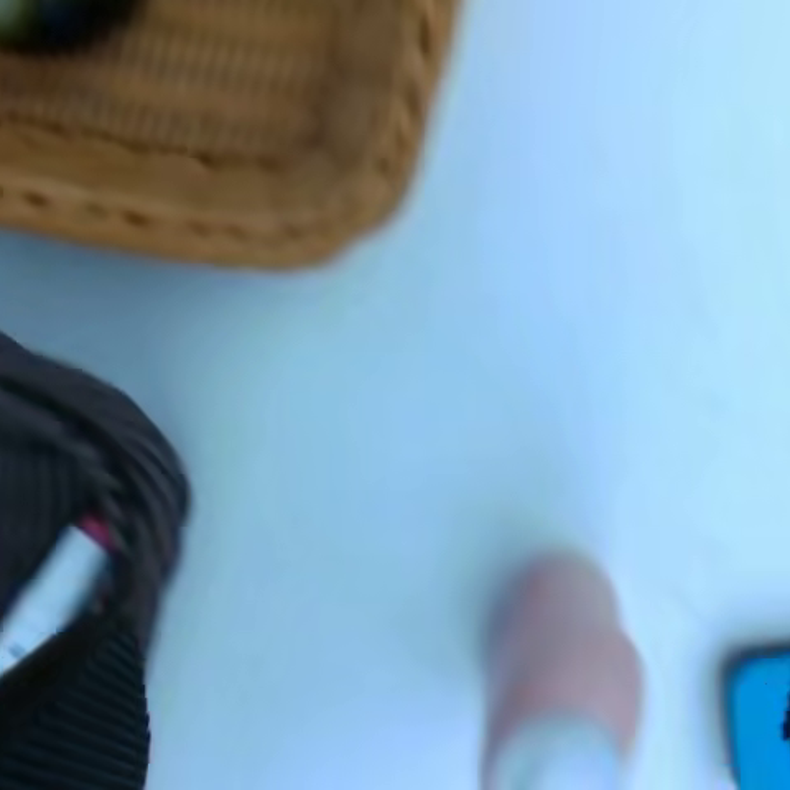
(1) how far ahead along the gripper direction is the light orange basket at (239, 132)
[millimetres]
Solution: about 200 mm
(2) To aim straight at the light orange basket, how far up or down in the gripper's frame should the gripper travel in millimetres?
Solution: 33 mm up
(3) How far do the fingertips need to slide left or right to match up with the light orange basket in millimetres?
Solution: 59 mm to the left
